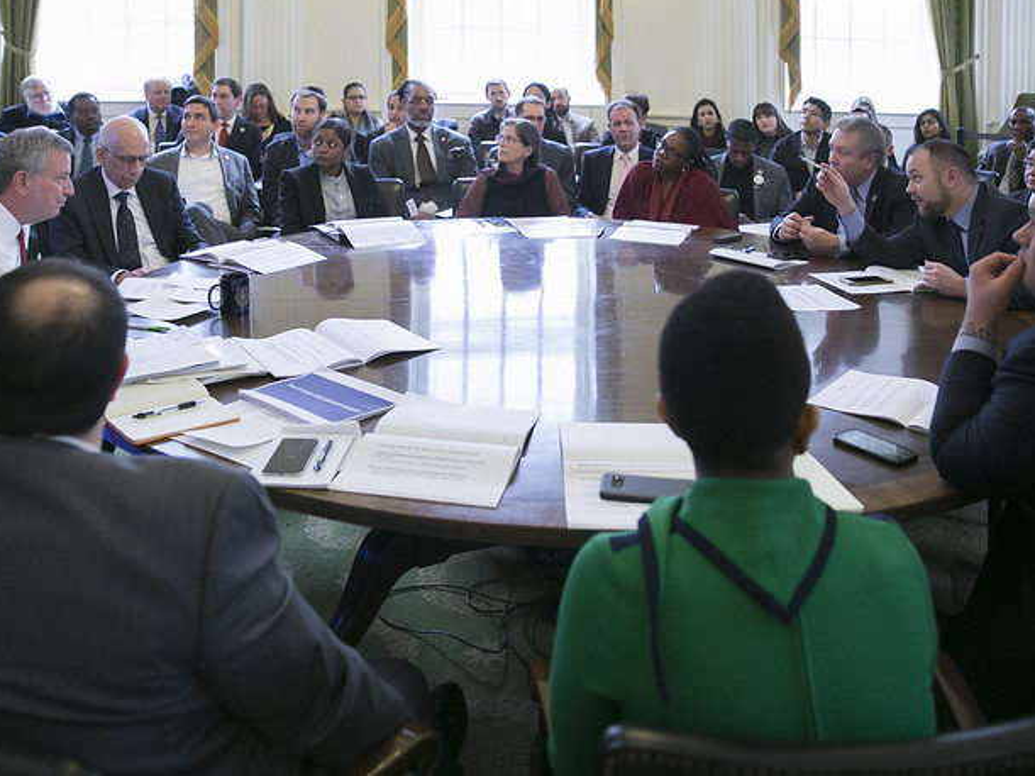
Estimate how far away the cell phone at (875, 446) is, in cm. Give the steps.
Edges: (836, 434), (915, 462)
Physical size across the view ~ 14.2 cm
Size in the image = sqrt((915 - 836)**2 + (462 - 434)**2) = 84 px
Focal length ~ 1030 px
Distance = focal length * physical size / size in the image = 1030 * 14.2 / 84 = 174.1 cm
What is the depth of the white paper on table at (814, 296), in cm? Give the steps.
Edges: (787, 304), (859, 304)
Physical size across the view ~ 20.8 cm
Size in the image = 859 - 787 = 72 px
Distance = focal length * physical size / size in the image = 1030 * 20.8 / 72 = 297.6 cm
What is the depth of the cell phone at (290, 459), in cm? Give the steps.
Edges: (262, 472), (318, 440)
Physical size across the view ~ 10.7 cm
Size in the image = sqrt((318 - 262)**2 + (472 - 440)**2) = 64 px
Distance = focal length * physical size / size in the image = 1030 * 10.7 / 64 = 172.2 cm
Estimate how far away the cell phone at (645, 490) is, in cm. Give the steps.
Edges: (599, 485), (685, 492)
Physical size across the view ~ 13.0 cm
Size in the image = sqrt((685 - 599)**2 + (492 - 485)**2) = 86 px
Distance = focal length * physical size / size in the image = 1030 * 13.0 / 86 = 155.7 cm
